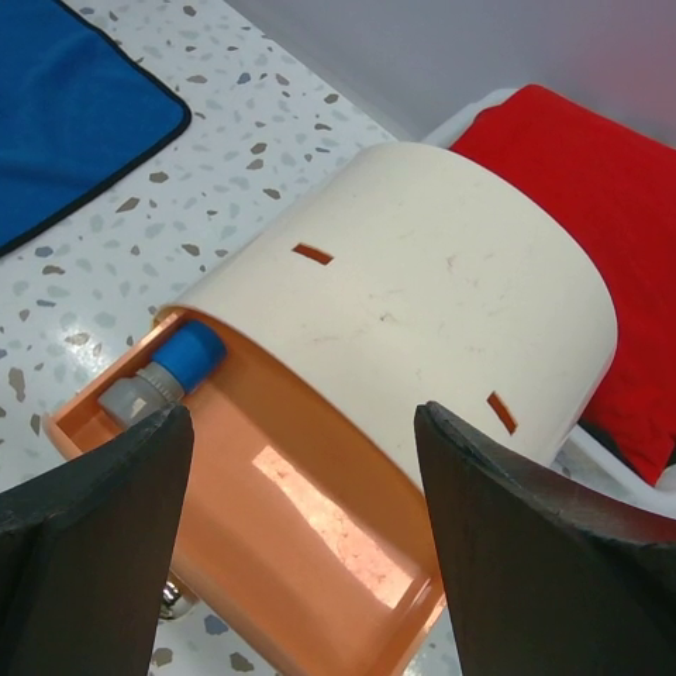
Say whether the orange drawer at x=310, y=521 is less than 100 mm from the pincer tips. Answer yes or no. no
